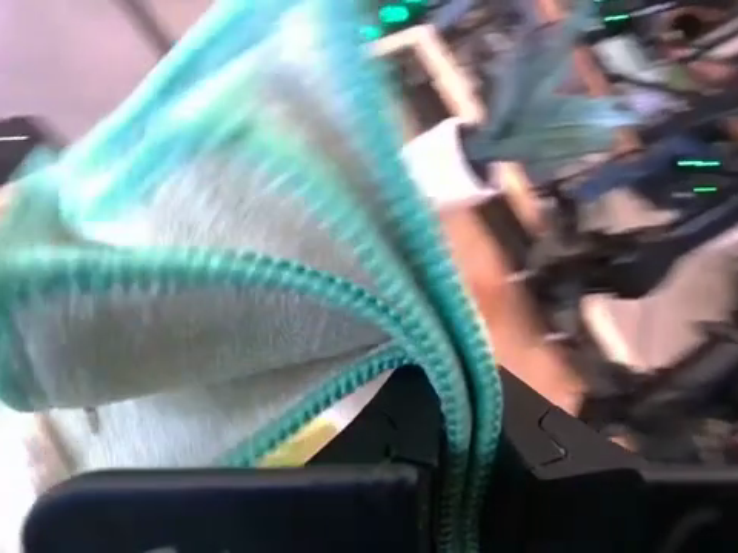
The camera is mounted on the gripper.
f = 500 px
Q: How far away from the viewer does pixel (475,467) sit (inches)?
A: 2.8 in
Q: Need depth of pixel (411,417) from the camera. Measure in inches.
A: 2.7 in
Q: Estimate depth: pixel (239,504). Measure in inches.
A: 1.4 in
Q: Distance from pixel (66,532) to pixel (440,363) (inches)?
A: 2.1 in
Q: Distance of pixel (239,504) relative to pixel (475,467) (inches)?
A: 1.8 in
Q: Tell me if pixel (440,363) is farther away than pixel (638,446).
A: no
